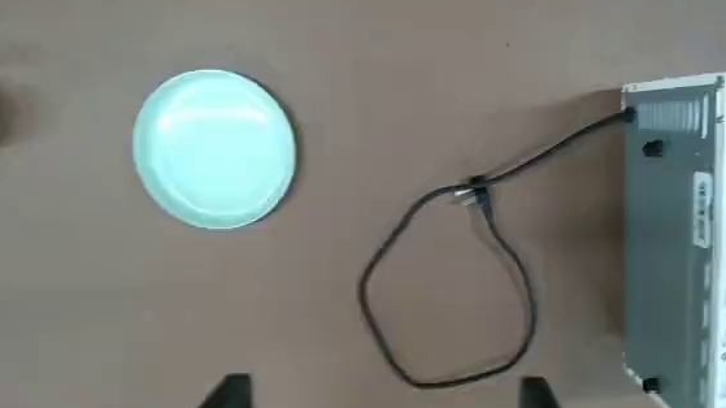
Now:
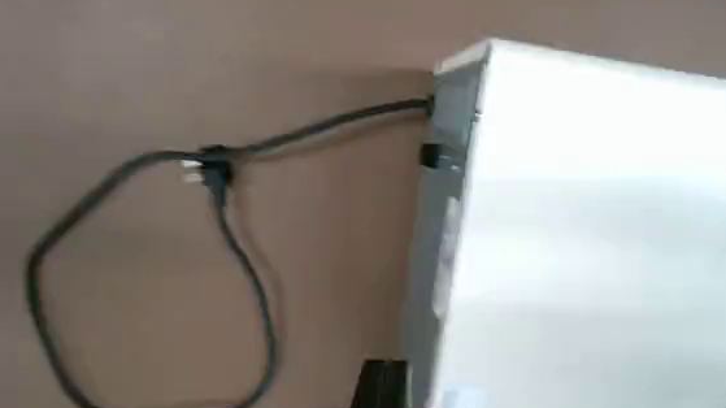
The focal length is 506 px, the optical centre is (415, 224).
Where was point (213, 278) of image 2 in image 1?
[484, 270]
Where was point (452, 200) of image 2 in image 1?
[700, 174]
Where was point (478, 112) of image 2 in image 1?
[722, 117]
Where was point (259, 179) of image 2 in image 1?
[505, 195]
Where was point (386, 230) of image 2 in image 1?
[599, 209]
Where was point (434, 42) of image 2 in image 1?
[612, 68]
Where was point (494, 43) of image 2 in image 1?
[725, 74]
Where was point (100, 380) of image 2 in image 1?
[416, 358]
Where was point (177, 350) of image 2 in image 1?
[465, 326]
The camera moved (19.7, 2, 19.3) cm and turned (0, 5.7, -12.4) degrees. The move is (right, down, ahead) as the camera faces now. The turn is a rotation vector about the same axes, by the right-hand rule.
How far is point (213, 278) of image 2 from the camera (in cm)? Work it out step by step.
Same point in image 1: (484, 270)
Lens distortion: small
With the camera's turn undone = (484, 270) rotated by (0, -5.7, 12.4) degrees = (422, 278)
Shift in x = 422 - 213 = 209 px
Pixels from centre = 422 - 415 = 7 px
Depth = (focal length * move right - pixels from centre * move ahead) / shift = (506 * 19.7 - 7 * 19.3) / 209 = (9968.2 - 135.1) / 209 = 9833.1 / 209 = 47.0 cm
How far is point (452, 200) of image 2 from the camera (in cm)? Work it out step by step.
Same point in image 1: (700, 174)
Lens distortion: small
With the camera's turn undone = (700, 174) rotated by (0, -5.7, 12.4) degrees = (641, 231)
Shift in x = 641 - 452 = 189 px
Pixels from centre = 641 - 415 = 226 px
Depth = (focal length * move right - pixels from centre * move ahead) / shift = (506 * 19.7 - 226 * 19.3) / 189 = (9968.2 - 4361.8) / 189 = 5606.4 / 189 = 29.7 cm
